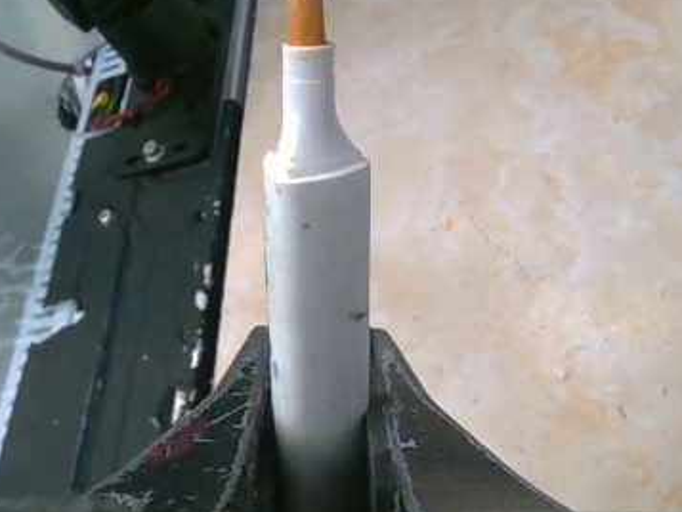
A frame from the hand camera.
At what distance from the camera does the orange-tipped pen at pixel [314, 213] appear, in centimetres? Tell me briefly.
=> Depth: 9.4 cm.
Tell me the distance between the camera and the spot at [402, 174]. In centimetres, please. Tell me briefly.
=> Somewhere near 43.5 cm.
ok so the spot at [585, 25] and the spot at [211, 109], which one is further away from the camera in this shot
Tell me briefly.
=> I think the spot at [211, 109].
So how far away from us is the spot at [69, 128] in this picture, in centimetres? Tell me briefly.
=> 57.3 cm.
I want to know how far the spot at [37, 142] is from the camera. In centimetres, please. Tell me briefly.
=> 58.1 cm from the camera.
